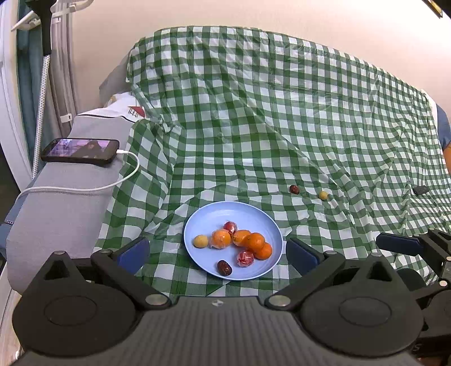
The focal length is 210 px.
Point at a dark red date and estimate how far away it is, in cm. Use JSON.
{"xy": [224, 267], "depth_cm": 34.9}
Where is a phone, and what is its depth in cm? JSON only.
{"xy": [80, 150], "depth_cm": 32.8}
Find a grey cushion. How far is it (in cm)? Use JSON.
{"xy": [62, 208], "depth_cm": 23.8}
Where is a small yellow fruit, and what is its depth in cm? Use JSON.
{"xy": [201, 241], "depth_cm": 38.7}
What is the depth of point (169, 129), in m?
0.631
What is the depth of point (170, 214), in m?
0.440
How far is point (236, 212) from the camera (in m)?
0.472
